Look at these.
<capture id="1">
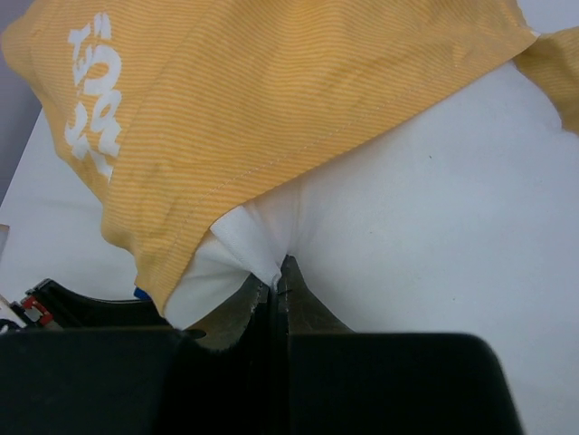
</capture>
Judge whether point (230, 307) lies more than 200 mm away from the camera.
No.
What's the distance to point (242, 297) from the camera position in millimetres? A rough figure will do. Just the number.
100
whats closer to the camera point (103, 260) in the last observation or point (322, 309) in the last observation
point (322, 309) in the last observation
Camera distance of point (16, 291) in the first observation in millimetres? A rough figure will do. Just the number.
464
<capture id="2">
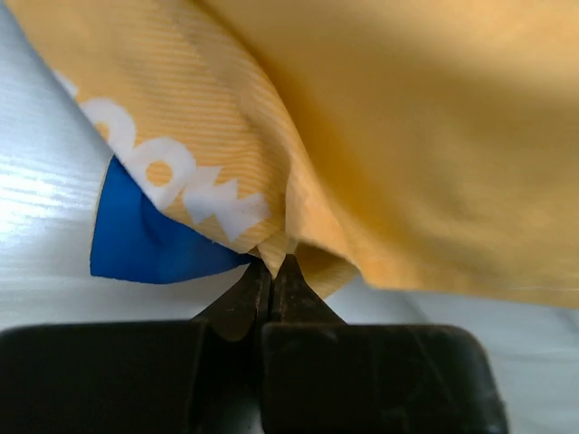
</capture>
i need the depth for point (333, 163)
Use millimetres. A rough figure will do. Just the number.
156
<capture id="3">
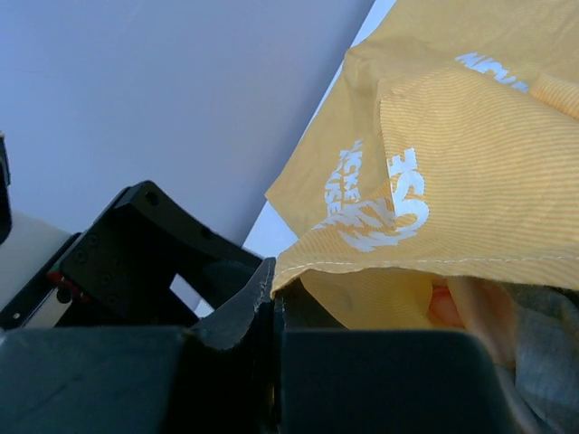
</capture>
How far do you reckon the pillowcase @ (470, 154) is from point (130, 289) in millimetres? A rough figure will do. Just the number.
183
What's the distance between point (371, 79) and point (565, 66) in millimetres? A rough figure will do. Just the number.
209
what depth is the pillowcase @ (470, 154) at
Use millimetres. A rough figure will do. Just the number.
186
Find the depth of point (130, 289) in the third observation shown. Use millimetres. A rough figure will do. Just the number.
167
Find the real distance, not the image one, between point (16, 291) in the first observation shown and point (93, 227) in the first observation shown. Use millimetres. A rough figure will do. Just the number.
140
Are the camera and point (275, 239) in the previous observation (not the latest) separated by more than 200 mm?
No.
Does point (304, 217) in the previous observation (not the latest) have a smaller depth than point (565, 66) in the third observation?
Yes.
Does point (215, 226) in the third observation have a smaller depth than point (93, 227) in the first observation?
No.
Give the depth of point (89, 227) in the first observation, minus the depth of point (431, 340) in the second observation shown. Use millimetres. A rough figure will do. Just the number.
420
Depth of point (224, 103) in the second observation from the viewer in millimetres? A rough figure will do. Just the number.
132
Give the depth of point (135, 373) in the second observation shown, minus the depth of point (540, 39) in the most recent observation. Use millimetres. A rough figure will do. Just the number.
-278
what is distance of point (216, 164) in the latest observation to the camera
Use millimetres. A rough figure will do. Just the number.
638
